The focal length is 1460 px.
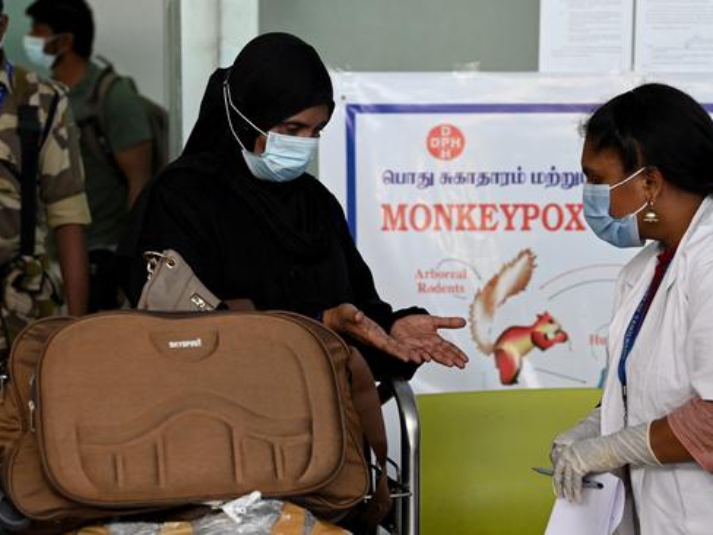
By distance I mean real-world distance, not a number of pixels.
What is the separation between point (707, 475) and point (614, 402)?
0.76ft

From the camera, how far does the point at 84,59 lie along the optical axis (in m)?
5.30

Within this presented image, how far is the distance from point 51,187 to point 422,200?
42.2 inches

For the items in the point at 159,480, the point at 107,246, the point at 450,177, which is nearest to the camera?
the point at 159,480

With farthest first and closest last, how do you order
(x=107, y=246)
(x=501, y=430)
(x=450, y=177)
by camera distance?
1. (x=107, y=246)
2. (x=450, y=177)
3. (x=501, y=430)

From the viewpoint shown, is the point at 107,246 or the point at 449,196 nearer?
the point at 449,196

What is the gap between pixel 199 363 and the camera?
243 centimetres

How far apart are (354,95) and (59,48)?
1540 millimetres

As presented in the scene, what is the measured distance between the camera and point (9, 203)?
384 centimetres

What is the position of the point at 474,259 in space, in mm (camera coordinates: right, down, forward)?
(346, -24, 4306)

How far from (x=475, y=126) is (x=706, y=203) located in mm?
1794

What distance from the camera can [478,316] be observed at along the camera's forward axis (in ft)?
14.3

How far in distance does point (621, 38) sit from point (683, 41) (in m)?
0.18

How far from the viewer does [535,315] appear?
436cm

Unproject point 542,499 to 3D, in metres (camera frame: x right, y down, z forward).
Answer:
(0.44, 0.54, 3.44)

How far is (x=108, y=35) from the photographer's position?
22.2ft

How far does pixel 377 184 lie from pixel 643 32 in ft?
2.95

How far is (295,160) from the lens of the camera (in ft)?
9.54

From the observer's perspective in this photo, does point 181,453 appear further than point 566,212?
No

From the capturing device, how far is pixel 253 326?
2.50 meters

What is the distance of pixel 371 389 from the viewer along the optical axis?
259 centimetres

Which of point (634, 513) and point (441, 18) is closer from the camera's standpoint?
point (634, 513)

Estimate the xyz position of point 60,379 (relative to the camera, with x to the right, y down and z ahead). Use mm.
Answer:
(-479, 181, 2361)
